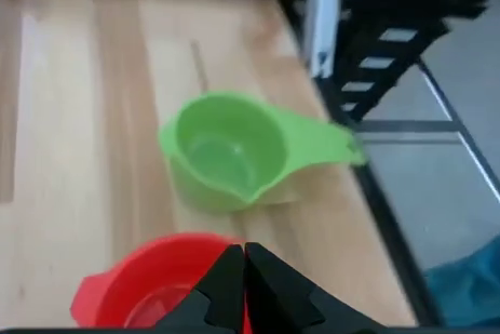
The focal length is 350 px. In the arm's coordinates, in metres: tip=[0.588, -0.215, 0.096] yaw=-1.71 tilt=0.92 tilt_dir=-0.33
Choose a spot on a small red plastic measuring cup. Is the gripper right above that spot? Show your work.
Small red plastic measuring cup: pixel (145, 291)
Where the gripper would land: (188, 323)
Error right in the image ~ -0.026 m
Error up in the image ~ 0.006 m
Image right, in the arm's axes = (cos(yaw), sin(yaw)) = (cos(-1.71), sin(-1.71)) = (-0.139, -0.990)
Image up, in the arm's axes = (-sin(yaw), cos(yaw)) = (0.990, -0.139)
Move = error right * image right + error up * image up = -0.026 * (-0.139, -0.990) + 0.006 * (0.990, -0.139) = (0.010, 0.025) m
New position = tip + move = (0.588, -0.215) + (0.010, 0.025) = (0.598, -0.190) m
Length of the move = sqrt(0.010**2 + 0.025**2) = 0.027 m
Lined up (within 0.02 m)? 0.027 >= 0.02, so no
